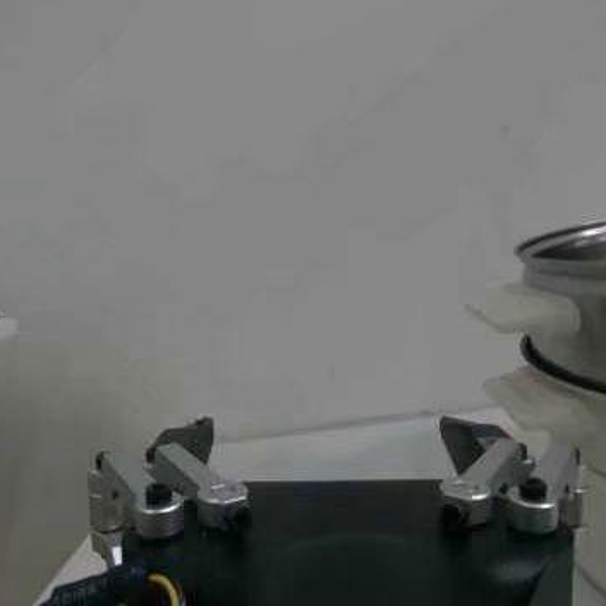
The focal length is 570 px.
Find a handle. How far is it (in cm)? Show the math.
Position in the image: (521, 308)
Edge pixels: (481, 304), (578, 317)
Apparent size = sqrt((578 - 481)**2 + (317 - 304)**2) = 98 px
Real size ~ 6.2 cm
Depth = focal length * real size / apparent size = 570 * 6.2 / 98 = 36.1 cm
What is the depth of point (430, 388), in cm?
70.7
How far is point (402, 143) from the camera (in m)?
0.662
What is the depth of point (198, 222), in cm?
71.3
